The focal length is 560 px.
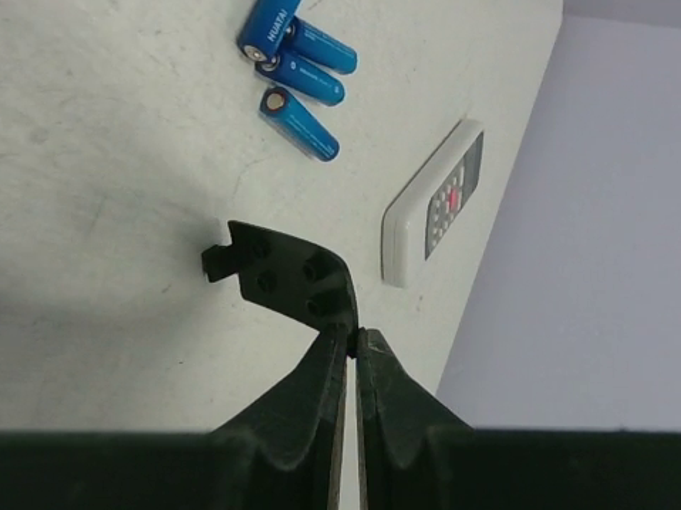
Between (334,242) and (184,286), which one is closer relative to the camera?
(184,286)

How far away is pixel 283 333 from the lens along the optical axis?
9.30 inches

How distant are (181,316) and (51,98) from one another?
76 millimetres

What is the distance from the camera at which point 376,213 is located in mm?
291

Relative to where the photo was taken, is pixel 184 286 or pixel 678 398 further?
pixel 678 398

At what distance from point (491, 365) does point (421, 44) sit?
0.401 metres

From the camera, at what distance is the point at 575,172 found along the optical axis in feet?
2.030

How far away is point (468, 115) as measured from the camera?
396mm

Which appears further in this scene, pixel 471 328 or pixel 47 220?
pixel 471 328

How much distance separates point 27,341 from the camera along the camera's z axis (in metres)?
0.126

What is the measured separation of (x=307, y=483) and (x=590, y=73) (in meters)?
0.698

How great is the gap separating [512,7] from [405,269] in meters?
0.248

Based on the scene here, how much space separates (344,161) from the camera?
0.793ft

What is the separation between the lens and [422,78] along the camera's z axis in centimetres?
29.8

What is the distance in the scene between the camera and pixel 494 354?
594 millimetres

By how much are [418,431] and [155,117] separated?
10.4cm

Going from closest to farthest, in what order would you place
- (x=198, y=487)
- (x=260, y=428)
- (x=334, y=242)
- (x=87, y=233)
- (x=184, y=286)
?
(x=198, y=487) < (x=260, y=428) < (x=87, y=233) < (x=184, y=286) < (x=334, y=242)

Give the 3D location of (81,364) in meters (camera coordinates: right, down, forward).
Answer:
(-0.065, 0.027, 0.141)

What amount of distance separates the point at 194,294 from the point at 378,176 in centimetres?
13.5

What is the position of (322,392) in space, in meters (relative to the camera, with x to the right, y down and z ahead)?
(-0.003, 0.023, 0.094)

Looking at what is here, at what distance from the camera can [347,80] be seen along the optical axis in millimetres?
224

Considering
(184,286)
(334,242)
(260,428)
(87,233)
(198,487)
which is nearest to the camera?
(198,487)

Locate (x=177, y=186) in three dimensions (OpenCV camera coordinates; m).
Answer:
(-0.045, -0.019, 0.155)
